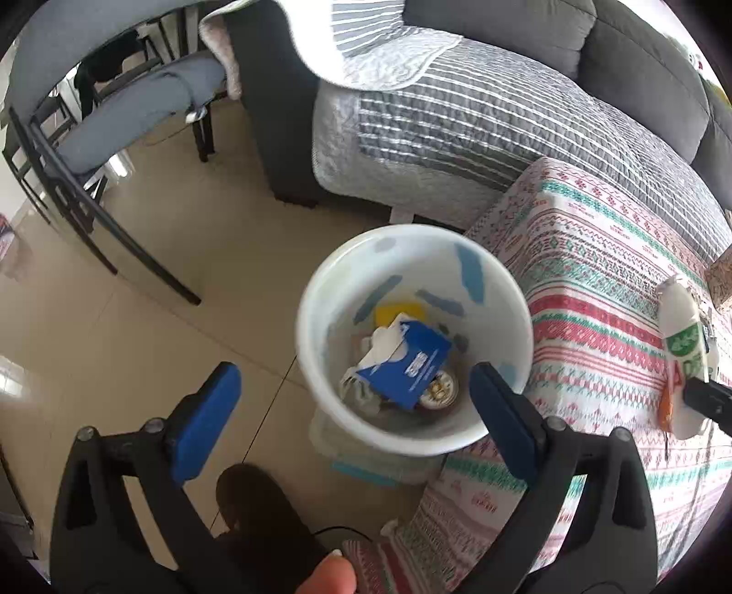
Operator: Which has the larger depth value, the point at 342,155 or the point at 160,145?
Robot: point at 160,145
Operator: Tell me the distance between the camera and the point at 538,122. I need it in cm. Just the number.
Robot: 28.0
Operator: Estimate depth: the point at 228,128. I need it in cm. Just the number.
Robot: 98.4
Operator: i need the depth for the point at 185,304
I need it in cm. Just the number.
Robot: 56.3
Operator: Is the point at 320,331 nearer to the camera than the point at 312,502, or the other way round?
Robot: point at 320,331
